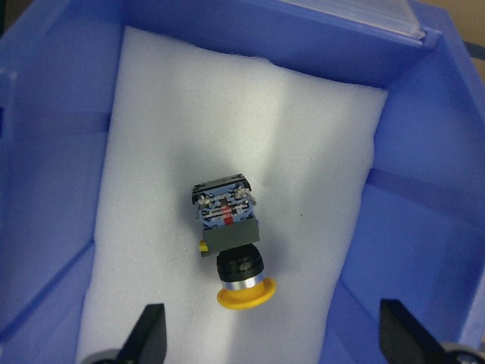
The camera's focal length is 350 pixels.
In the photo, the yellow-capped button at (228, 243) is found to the left of the gripper.
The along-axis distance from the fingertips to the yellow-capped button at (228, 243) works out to 4.9 cm.
